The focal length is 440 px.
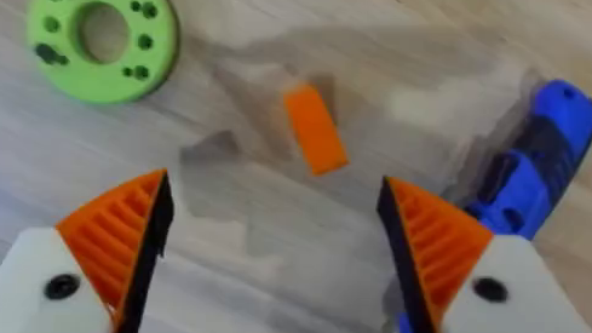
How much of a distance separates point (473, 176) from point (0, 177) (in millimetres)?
345

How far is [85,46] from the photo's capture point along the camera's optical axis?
0.952 ft

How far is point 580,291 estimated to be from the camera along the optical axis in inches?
13.99

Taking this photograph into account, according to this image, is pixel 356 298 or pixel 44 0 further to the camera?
pixel 356 298

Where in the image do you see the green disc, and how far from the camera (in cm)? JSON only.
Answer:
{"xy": [101, 30], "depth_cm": 29.2}

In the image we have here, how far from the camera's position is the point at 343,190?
0.328 meters

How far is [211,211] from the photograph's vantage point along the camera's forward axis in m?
0.324

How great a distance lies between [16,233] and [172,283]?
12.1 centimetres

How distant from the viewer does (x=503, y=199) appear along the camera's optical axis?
0.301 meters

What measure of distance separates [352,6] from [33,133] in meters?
0.242

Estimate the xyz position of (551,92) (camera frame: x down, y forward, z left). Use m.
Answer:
(-0.049, 0.303, -0.168)

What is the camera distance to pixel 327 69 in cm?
31.4

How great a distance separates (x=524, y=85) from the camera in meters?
0.325

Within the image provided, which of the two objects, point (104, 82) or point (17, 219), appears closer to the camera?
point (104, 82)

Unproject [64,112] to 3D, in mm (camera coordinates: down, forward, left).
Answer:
(-39, 305, 164)

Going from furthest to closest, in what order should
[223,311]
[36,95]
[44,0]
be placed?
[223,311] → [36,95] → [44,0]

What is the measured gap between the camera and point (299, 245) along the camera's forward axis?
33.3 cm

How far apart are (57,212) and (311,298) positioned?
0.661 ft
